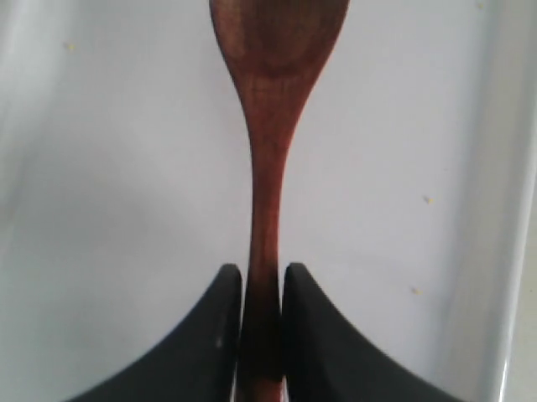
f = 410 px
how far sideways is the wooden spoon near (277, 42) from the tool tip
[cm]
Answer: Right 0.3 cm.
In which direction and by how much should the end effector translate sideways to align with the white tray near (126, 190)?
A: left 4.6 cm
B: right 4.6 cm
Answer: A
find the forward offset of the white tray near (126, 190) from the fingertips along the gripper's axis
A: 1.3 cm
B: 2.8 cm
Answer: B
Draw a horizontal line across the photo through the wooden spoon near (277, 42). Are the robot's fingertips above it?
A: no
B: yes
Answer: A
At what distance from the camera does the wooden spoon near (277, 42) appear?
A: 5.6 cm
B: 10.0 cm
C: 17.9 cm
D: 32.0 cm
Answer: B
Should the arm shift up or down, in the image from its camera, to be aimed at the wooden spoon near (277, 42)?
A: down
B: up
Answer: B
